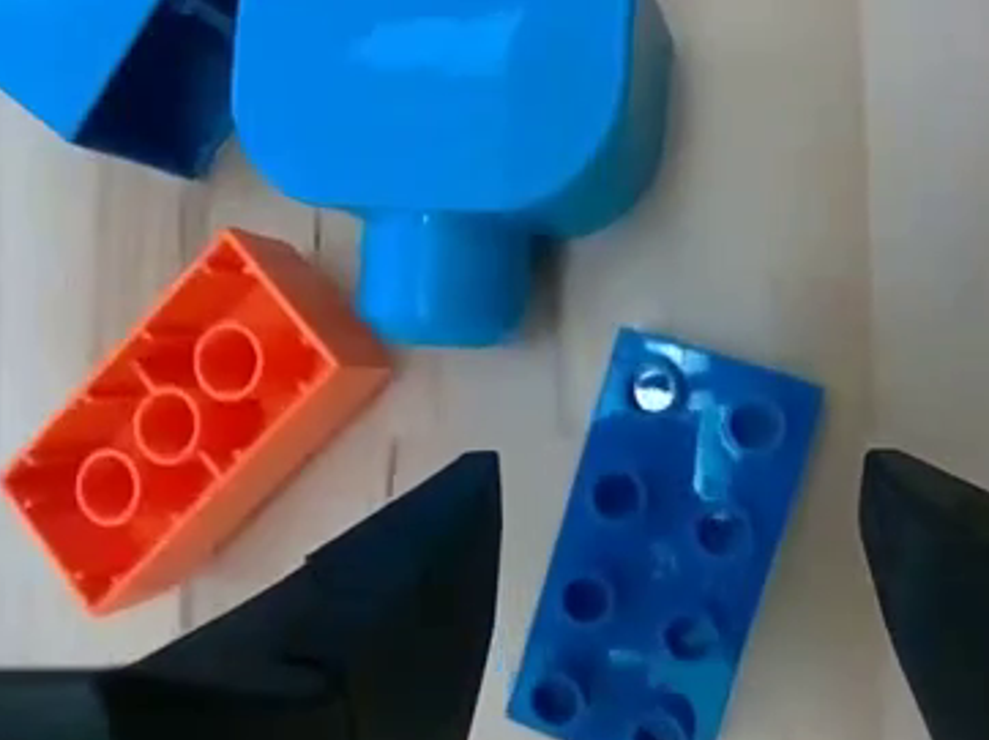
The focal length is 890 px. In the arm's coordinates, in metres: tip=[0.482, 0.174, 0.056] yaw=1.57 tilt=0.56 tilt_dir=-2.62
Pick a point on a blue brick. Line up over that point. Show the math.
Blue brick: pixel (665, 558)
Spot straight below the gripper: (712, 489)
Offset right in the image ≈ -0.008 m
Offset up in the image ≈ -0.010 m
Image right, in the arm's axes = (cos(yaw), sin(yaw)) = (cos(1.57), sin(1.57)) = (0.001, 1.000)
Image up, in the arm's axes = (-sin(yaw), cos(yaw)) = (-1.000, 0.001)
Move = offset right * image right + offset up * image up = -0.008 * (0.001, 1.000) + (-0.010) * (-1.000, 0.001) = (0.010, -0.008) m
Goal = tip + move = (0.482, 0.174) + (0.010, -0.008) = (0.492, 0.166) m
Distance to move = sqrt(0.010^2 + (-0.008)^2) = 0.013 m
Lined up already (within 0.02 m)? 0.013 < 0.02, so yes
